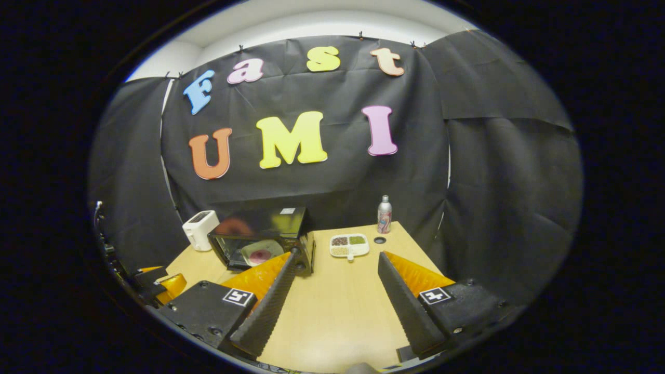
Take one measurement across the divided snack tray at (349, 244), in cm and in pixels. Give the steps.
Actual size ≈ 15.4 cm
Edges: (329, 248), (368, 246)
Size in the image = √((368 - 329)² + (248 - 246)²) = 39 px
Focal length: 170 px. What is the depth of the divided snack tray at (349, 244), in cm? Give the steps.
Depth = focal length × actual size / size in the image = 170 × 15.4 / 39 = 67.1 cm
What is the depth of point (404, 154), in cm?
82.7
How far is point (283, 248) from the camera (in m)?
0.44
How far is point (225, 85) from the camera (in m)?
0.63
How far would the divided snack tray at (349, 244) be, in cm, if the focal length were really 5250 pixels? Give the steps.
Depth = focal length × actual size / size in the image = 5250 × 15.4 / 39 = 2073.1 cm
